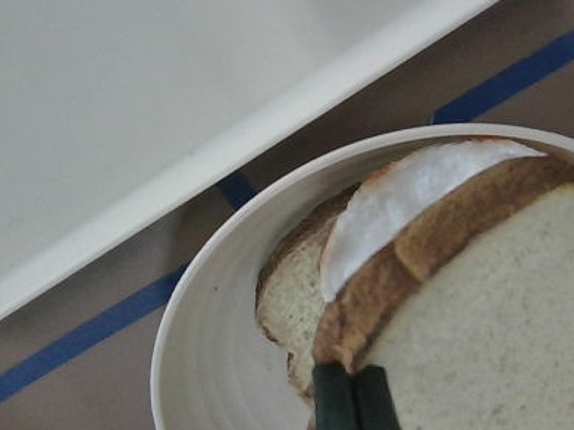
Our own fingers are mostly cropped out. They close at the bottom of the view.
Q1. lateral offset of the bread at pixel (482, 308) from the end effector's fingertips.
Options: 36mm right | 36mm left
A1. 36mm right

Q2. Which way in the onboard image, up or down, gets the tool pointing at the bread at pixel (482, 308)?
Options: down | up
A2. up

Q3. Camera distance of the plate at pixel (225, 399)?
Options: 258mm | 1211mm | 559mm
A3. 258mm

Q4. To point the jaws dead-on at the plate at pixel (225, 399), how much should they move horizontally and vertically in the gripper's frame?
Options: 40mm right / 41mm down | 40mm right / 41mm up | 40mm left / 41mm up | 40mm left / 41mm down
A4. 40mm left / 41mm down

